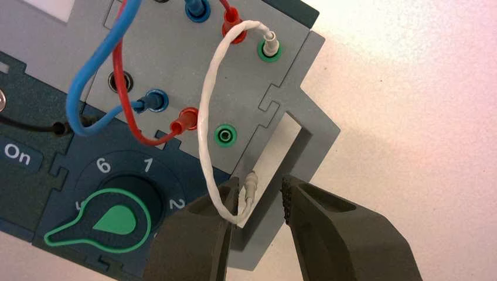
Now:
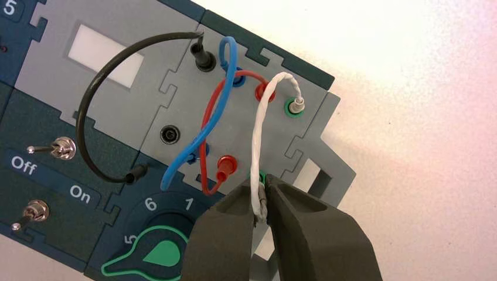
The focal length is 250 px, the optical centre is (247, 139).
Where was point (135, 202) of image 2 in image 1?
[84, 163]
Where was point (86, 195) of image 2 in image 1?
[25, 156]
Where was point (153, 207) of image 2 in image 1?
[106, 169]
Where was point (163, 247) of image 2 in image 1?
[116, 213]
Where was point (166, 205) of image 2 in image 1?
[122, 167]
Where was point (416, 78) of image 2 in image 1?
[414, 28]
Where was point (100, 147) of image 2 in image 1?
[36, 97]
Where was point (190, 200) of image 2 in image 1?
[150, 161]
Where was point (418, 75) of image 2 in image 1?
[416, 25]
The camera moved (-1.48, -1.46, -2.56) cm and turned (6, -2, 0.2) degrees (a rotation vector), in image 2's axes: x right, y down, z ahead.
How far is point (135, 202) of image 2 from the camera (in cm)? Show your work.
Match in image 1: (84, 163)
Lens distortion: small
Without the rotation = (84, 163) rotated by (-6, 2, -0.2) degrees = (94, 190)
Shift in x = 94 - 135 = -41 px
Pixels from centre = 94 - 247 = -153 px
Depth = (focal length * move right - pixels from centre * move ahead) / shift = (250 * (-1.48) - (-153) * (-2.56)) / (-41) = (-370 - 391.68) / (-41) = -761.68 / (-41) = 18.6 cm
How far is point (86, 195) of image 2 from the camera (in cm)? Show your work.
Match in image 1: (25, 156)
Lens distortion: small
Without the rotation = (25, 156) rotated by (-6, 2, -0.2) degrees = (38, 182)
Shift in x = 38 - 86 = -48 px
Pixels from centre = 38 - 247 = -209 px
Depth = (focal length * move right - pixels from centre * move ahead) / shift = (250 * (-1.48) - (-209) * (-2.56)) / (-48) = (-370 - 535.04) / (-48) = -905.04 / (-48) = 18.9 cm
